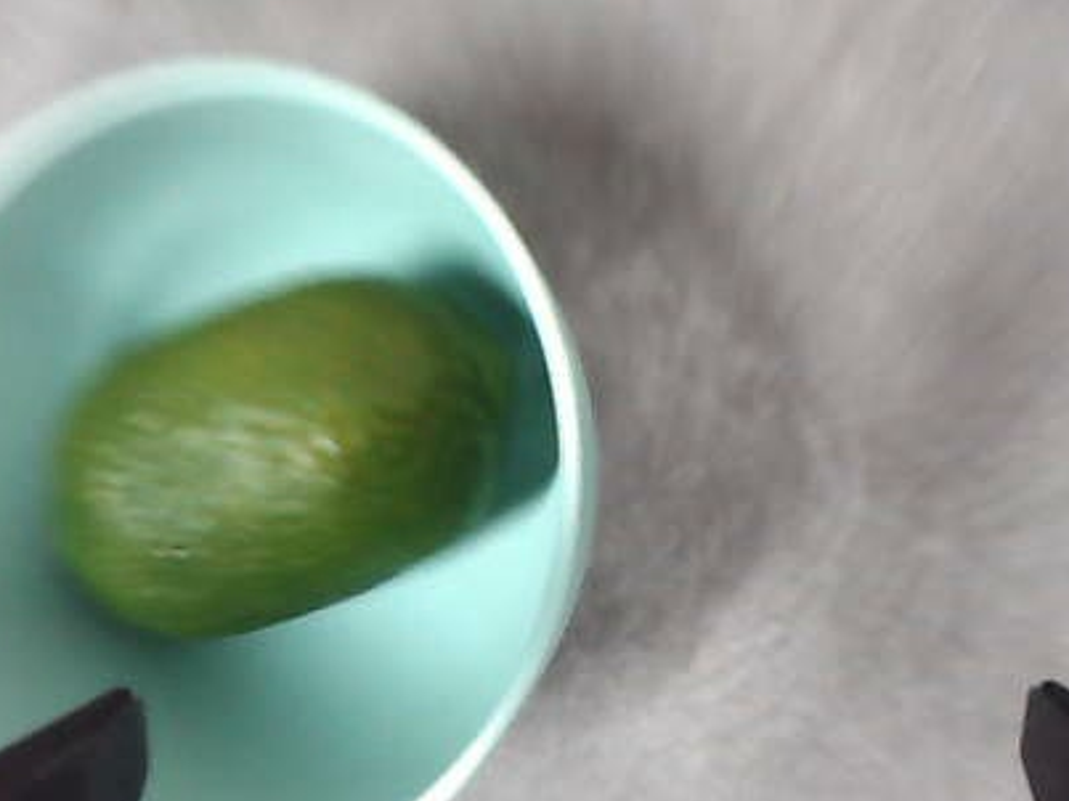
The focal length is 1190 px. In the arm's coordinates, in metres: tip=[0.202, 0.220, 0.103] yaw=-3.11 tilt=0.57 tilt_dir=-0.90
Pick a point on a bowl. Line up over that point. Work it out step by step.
Bowl: pixel (165, 202)
Where the gripper would land: (762, 651)
Error right in the picture ≈ -0.098 m
Error up in the picture ≈ 0.075 m
Picture right, in the arm's axes = (cos(yaw), sin(yaw)) = (cos(-3.11), sin(-3.11)) = (-1.000, -0.032)
Picture up, in the arm's axes = (-sin(yaw), cos(yaw)) = (0.032, -1.000)
Move = error right × picture right + error up × picture up = -0.098 × (-1.000, -0.032) + 0.075 × (0.032, -1.000) = (0.100, -0.072) m
Target = tip + move = (0.202, 0.220) + (0.100, -0.072) = (0.302, 0.148) m
Length of the move = √(0.100² + (-0.072)²) = 0.123 m
Lined up to begin with (within 0.02 m)? 0.123 ≥ 0.02, so no
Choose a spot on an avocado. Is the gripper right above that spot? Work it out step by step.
Avocado: pixel (287, 454)
Where the gripper would land: (762, 651)
Error right in the picture ≈ -0.060 m
Error up in the picture ≈ 0.030 m
Picture right, in the arm's axes = (cos(yaw), sin(yaw)) = (cos(-3.11), sin(-3.11)) = (-1.000, -0.032)
Picture up, in the arm's axes = (-sin(yaw), cos(yaw)) = (0.032, -1.000)
Move = error right × picture right + error up × picture up = -0.060 × (-1.000, -0.032) + 0.030 × (0.032, -1.000) = (0.061, -0.028) m
Target = tip + move = (0.202, 0.220) + (0.061, -0.028) = (0.263, 0.192) m
Length of the move = √(0.061² + (-0.028)²) = 0.067 m
Lined up (within 0.02 m)? 0.067 ≥ 0.02, so no
